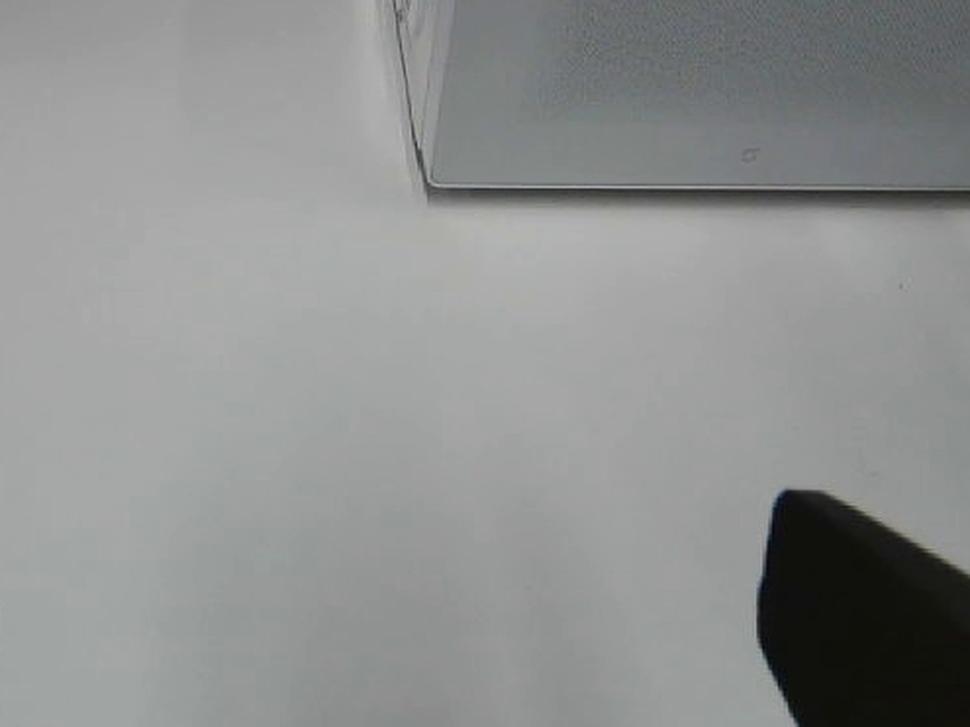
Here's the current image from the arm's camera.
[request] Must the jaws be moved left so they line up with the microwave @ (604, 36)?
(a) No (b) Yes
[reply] a
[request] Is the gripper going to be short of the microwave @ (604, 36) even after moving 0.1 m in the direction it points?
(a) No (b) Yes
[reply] b
